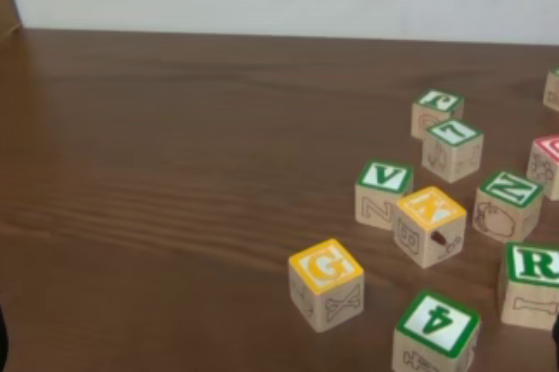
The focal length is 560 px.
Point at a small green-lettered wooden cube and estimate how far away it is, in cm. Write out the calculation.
Position in the image: (535, 272)
Opposite edges: (532, 327), (539, 245)
Apparent size = √((539 − 532)² + (327 − 245)²) = 82 px
Real size ≈ 4.2 cm
Depth = focal length × real size / apparent size = 560 × 4.2 / 82 = 28.7 cm
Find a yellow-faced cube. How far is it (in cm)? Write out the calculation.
Position in the image: (324, 269)
Opposite edges: (308, 247), (346, 321)
Apparent size = √((346 − 308)² + (321 − 247)²) = 83 px
Real size ≈ 4.3 cm
Depth = focal length × real size / apparent size = 560 × 4.3 / 83 = 29.0 cm
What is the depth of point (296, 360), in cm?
28.0
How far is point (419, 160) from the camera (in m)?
0.418
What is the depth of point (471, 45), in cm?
58.3
